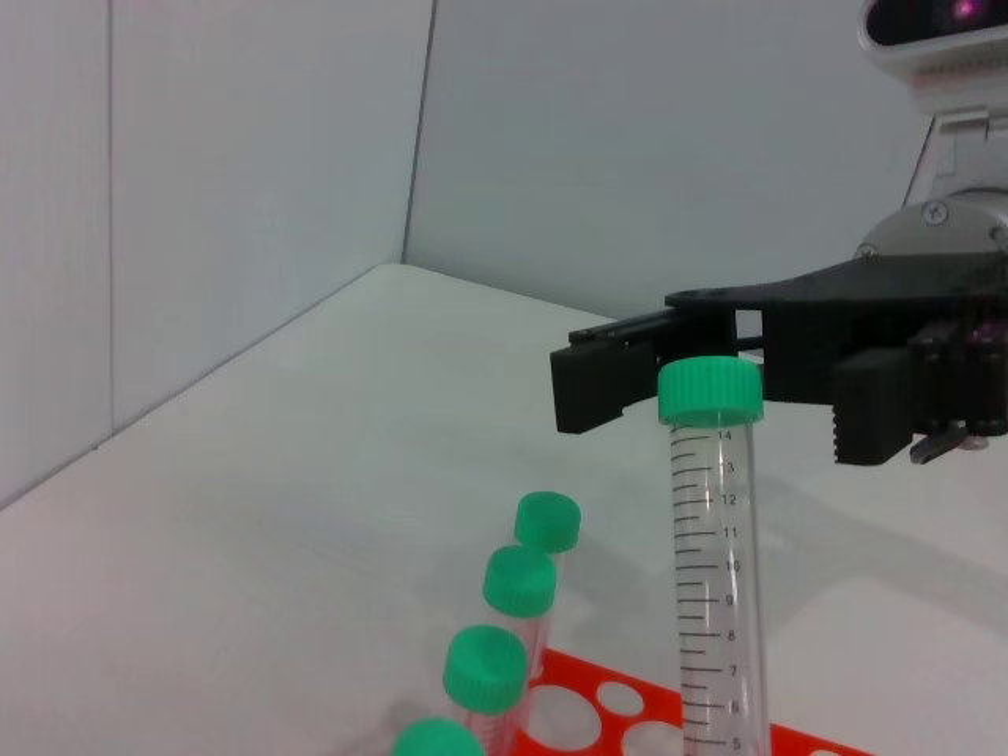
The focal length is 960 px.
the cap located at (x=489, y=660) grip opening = 2.0cm
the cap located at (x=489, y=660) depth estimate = 24.3cm
